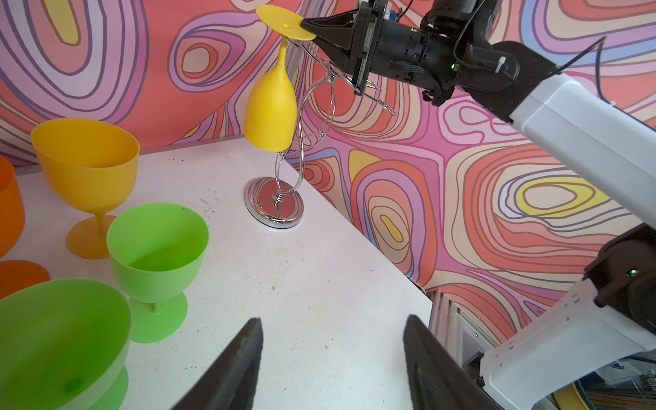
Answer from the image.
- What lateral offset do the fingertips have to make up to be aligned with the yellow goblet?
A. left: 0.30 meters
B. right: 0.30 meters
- A. left: 0.30 meters
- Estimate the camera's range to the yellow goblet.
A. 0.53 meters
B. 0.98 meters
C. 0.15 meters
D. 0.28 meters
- D. 0.28 meters
